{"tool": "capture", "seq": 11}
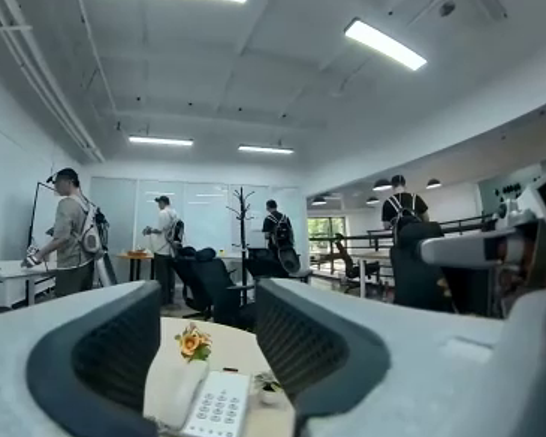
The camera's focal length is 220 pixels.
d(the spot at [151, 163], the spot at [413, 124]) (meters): 5.4
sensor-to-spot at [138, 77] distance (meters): 2.8
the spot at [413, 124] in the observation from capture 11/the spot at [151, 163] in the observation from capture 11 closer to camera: spot at [413, 124] in the observation from capture 11
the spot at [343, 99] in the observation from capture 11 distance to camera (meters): 4.4
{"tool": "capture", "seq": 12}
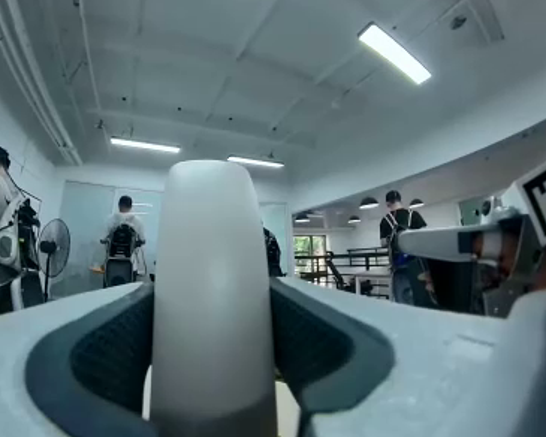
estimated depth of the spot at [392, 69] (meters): 3.2
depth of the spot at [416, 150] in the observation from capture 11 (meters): 3.7
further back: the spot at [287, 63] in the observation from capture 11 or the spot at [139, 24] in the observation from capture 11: spot at [287, 63] in the observation from capture 11
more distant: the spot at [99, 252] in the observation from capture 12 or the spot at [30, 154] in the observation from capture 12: spot at [99, 252] in the observation from capture 12
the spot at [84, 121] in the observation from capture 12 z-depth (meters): 3.1
